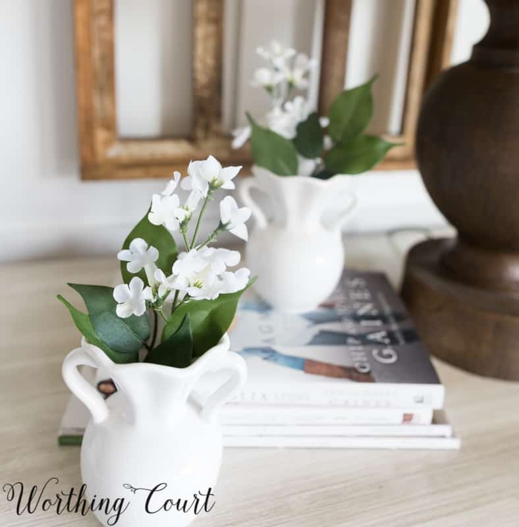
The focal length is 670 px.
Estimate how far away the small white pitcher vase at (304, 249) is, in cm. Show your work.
Edges: (297, 176), (297, 313)
Real size ≈ 13.9 cm
Size in pixels = 313 - 176 = 137 px
Depth = focal length * real size / size in pixels = 670 * 13.9 / 137 = 68.0 cm
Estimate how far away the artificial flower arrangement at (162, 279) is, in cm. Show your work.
Edges: (240, 169), (81, 334)
Real size ≈ 14.5 cm
Size in pixels = sqrt((240 - 81)^2 + (334 - 169)^2) = 229 px
Depth = focal length * real size / size in pixels = 670 * 14.5 / 229 = 42.4 cm
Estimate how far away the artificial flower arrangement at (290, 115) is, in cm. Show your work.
Edges: (246, 113), (387, 153)
Real size ≈ 15.2 cm
Size in pixels = sqrt((387 - 246)^2 + (153 - 113)^2) = 147 px
Depth = focal length * real size / size in pixels = 670 * 15.2 / 147 = 69.3 cm
